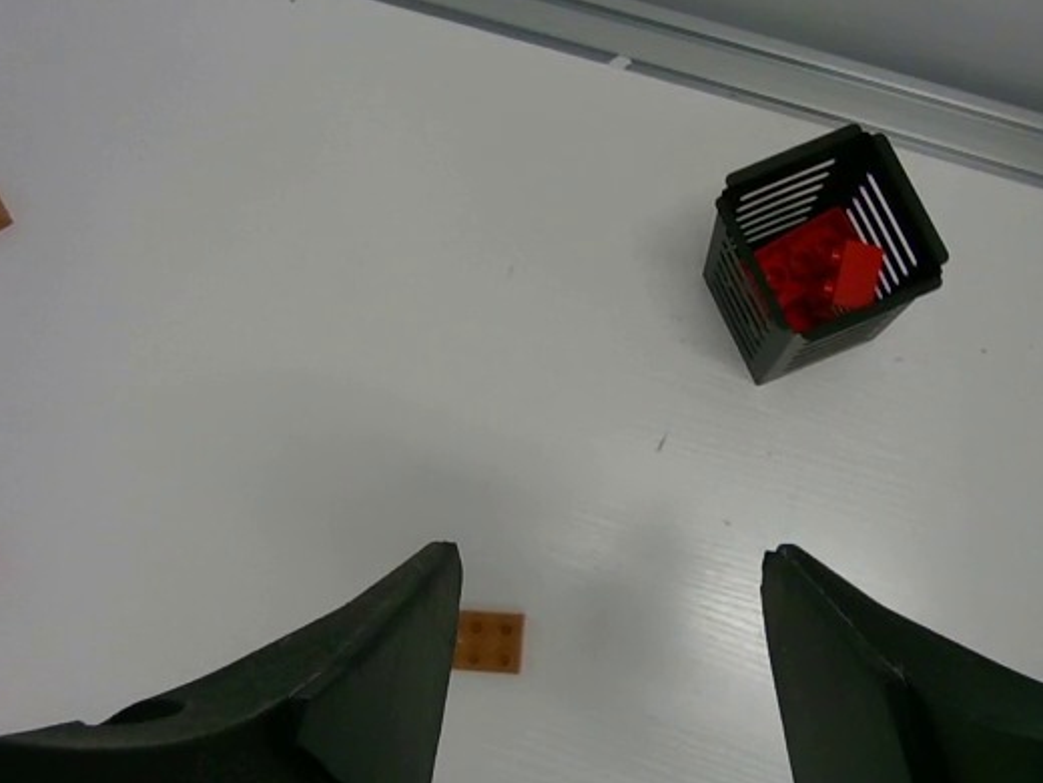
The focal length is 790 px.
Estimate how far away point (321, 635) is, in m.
0.10
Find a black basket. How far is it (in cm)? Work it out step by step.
Location: (847, 171)
Edges: (715, 296), (919, 201)
Size in pixels = sqrt((919 - 715)^2 + (296 - 201)^2) = 225 px
Real size: about 11.7 cm
Distance = focal length * real size / size in pixels = 790 * 11.7 / 225 = 41.1 cm
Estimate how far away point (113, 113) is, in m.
0.48
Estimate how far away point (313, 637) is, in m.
0.10
